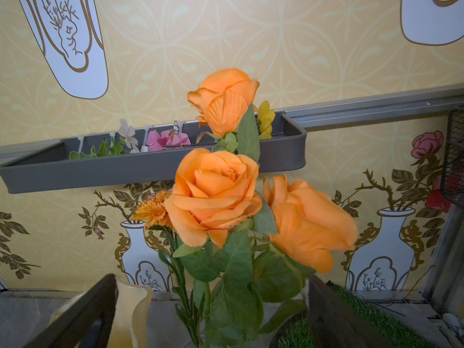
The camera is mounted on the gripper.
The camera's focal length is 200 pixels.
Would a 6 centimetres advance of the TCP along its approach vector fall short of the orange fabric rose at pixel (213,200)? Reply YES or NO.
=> NO
